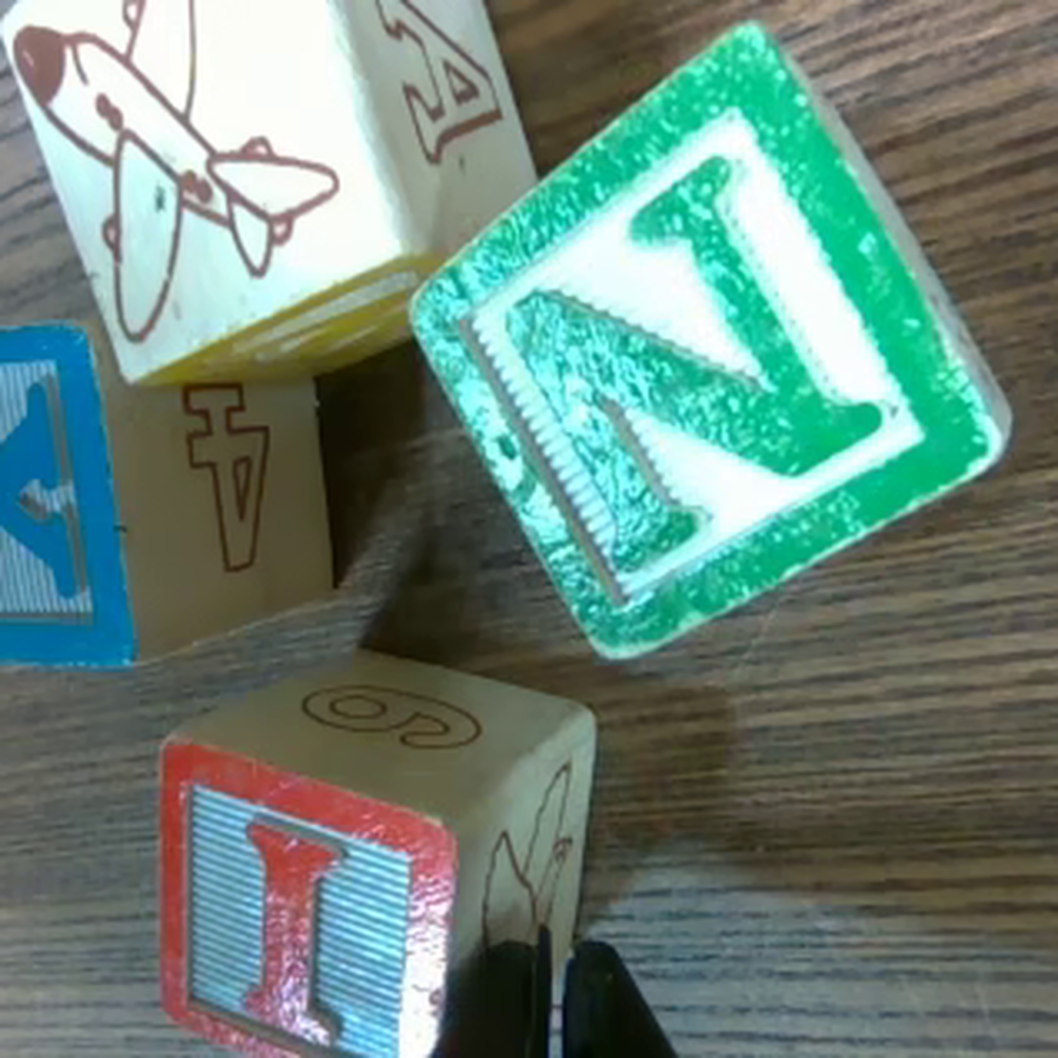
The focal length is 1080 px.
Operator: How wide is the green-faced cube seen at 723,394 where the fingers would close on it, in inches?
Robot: 1.2 in
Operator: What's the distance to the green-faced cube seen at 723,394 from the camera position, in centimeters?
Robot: 6.7 cm
